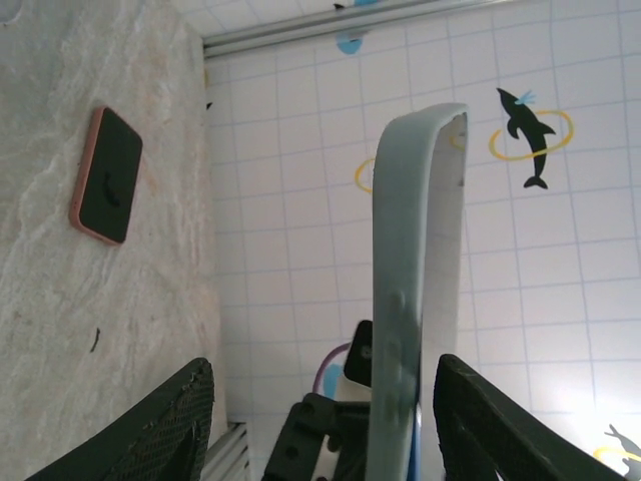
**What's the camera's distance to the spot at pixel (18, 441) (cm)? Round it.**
32 centimetres from the camera.

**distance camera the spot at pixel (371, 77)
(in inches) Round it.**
Roughly 28 inches.

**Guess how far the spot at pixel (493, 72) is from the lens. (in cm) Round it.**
The depth is 68 centimetres.

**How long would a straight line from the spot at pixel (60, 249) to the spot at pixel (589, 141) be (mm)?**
They're about 772 millimetres apart.

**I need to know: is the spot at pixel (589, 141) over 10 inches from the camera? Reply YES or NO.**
YES

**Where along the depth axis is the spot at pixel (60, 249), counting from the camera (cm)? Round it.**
Maybe 37 centimetres.

